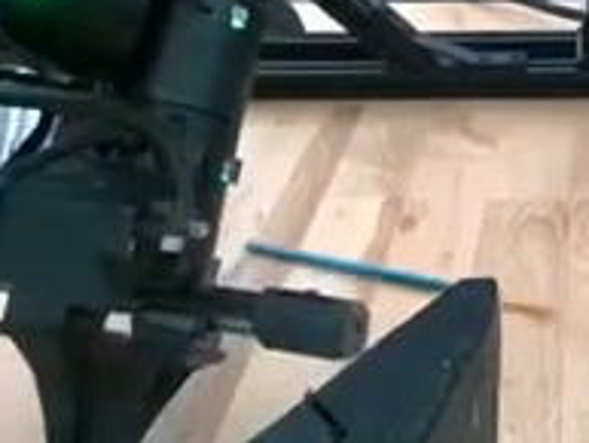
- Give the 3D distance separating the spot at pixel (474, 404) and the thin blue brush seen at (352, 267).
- ~423 millimetres.
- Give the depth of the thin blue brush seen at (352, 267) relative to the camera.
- ~507 millimetres.
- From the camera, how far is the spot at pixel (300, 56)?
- ~698 millimetres.
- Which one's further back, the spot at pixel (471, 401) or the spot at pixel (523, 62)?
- The spot at pixel (523, 62).
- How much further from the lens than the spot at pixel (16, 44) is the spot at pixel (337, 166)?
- ~264 millimetres.
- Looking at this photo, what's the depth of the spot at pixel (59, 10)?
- ~330 millimetres.
